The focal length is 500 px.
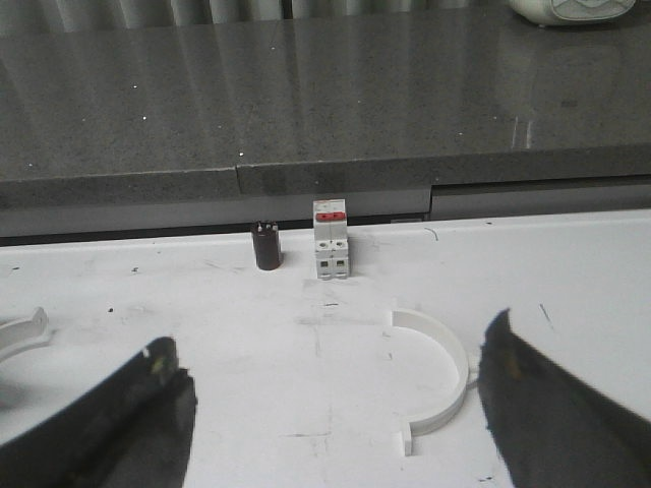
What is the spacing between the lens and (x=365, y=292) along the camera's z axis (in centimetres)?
53.2

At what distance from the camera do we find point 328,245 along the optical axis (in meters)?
0.527

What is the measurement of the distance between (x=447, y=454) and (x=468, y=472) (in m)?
0.019

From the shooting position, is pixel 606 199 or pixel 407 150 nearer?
pixel 407 150

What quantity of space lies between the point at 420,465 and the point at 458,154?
32.6 cm

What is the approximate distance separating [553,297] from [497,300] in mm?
56

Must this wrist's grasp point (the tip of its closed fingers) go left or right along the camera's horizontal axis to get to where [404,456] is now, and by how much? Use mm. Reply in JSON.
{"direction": "right", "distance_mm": 60}

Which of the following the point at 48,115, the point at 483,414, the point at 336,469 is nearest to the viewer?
the point at 336,469

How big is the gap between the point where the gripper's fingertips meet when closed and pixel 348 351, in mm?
364

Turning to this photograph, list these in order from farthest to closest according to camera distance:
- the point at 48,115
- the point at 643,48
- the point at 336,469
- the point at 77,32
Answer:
the point at 77,32 > the point at 643,48 > the point at 48,115 > the point at 336,469

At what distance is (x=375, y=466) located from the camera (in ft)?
1.255

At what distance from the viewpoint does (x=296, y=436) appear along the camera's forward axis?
40.5cm

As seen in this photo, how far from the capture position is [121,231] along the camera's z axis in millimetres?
633

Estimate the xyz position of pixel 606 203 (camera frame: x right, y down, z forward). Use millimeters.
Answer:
(345, -35, 613)

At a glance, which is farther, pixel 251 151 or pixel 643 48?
pixel 643 48

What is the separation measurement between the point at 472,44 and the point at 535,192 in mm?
364

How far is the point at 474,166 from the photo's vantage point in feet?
1.853

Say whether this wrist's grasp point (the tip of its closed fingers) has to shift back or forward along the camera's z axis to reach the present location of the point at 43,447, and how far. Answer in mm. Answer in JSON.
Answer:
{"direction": "back", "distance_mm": 45}

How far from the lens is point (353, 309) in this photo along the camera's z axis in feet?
1.683

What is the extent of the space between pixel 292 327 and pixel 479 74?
0.481 meters

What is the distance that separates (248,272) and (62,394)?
213 mm

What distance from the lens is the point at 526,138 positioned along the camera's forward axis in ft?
1.878

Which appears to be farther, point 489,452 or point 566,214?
point 566,214

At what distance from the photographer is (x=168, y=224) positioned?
24.67 inches

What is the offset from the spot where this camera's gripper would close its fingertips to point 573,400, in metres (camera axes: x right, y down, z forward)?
(0.037, -0.005, -0.036)

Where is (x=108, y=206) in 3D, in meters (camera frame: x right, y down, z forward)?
(-0.258, -0.031, 0.607)

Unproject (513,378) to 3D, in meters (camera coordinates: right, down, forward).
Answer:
(0.036, 0.027, 0.094)
